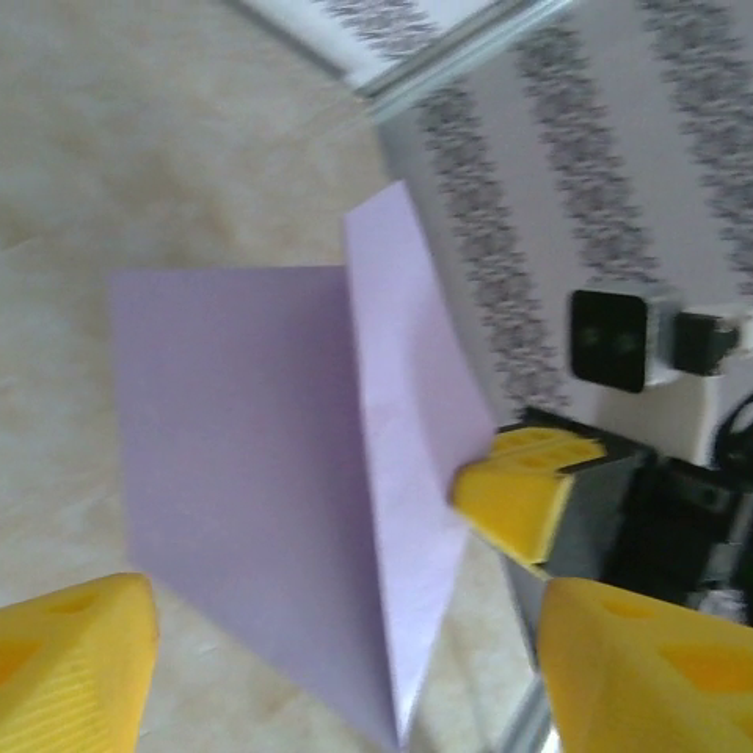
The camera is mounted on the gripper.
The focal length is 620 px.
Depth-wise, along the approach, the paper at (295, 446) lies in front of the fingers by twelve centimetres.
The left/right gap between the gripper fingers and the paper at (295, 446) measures two centimetres left.
